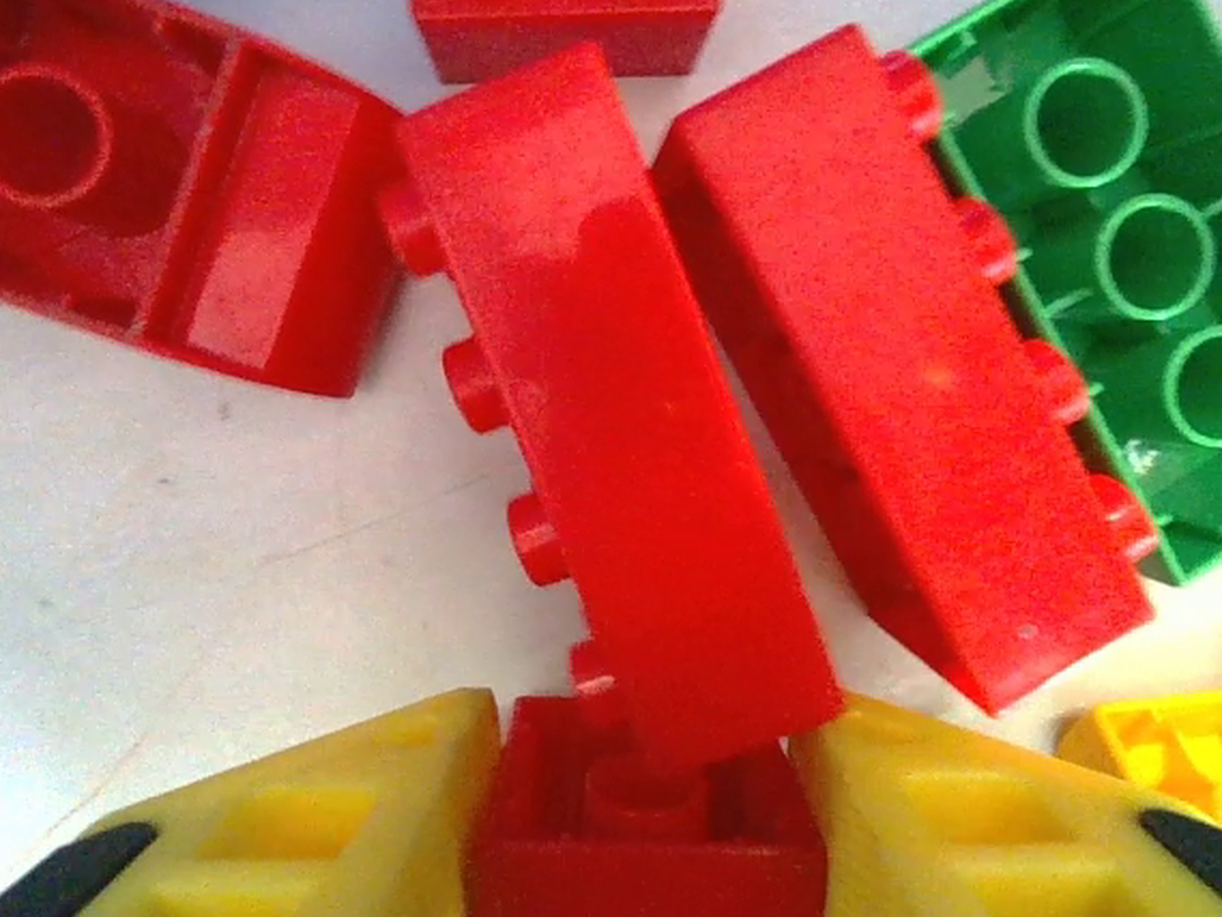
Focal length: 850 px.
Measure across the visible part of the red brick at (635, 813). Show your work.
True size: about 3.1 cm
Edges: (482, 813), (812, 813)
Size in the image = 812 - 482 = 330 px
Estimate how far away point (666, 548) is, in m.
0.073
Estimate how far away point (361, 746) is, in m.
0.077
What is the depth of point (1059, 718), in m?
0.112
